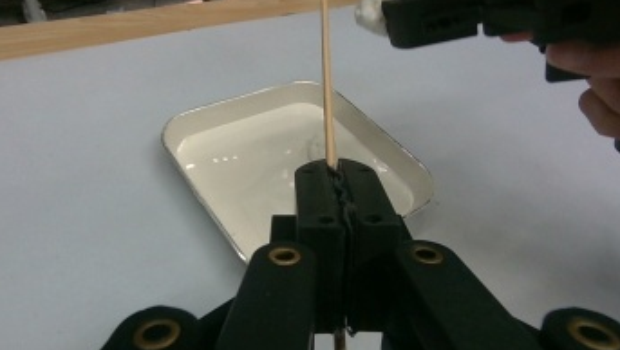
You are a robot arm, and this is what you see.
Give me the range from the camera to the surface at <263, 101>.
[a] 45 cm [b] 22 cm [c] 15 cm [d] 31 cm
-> d
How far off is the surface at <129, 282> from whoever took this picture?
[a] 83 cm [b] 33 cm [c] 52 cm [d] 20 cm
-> d
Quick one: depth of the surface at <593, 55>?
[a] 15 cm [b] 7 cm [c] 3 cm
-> a
